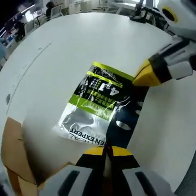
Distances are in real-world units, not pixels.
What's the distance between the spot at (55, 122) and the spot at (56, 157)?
Around 6.4 centimeters
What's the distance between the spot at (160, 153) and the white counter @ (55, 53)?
Around 34.5 centimeters
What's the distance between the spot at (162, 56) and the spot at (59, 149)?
Around 21.7 centimeters
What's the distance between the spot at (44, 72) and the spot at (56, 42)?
Around 13.4 centimeters
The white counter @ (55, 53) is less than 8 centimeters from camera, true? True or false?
False
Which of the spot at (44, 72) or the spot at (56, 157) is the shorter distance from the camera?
The spot at (56, 157)
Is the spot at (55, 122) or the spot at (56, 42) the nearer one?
The spot at (55, 122)
